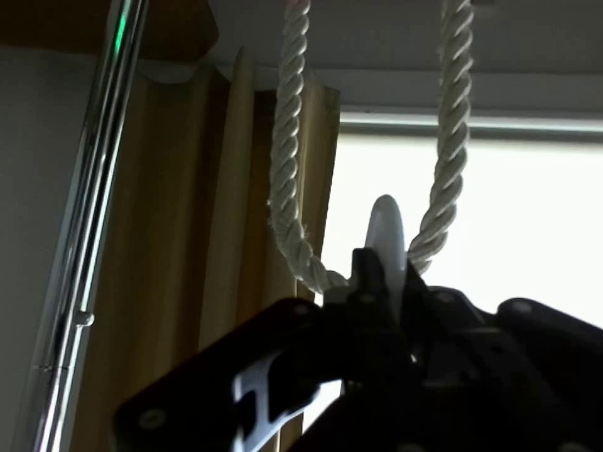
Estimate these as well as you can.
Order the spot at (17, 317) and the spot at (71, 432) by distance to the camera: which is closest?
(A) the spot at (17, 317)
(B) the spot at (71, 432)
B
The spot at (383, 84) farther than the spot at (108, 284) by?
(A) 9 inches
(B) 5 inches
A
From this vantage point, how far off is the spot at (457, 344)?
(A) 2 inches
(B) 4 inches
B
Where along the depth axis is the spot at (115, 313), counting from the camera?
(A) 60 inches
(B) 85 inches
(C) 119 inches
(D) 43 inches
D
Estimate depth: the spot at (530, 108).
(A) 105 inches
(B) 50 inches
B
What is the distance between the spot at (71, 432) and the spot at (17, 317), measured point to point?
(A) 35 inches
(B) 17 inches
B
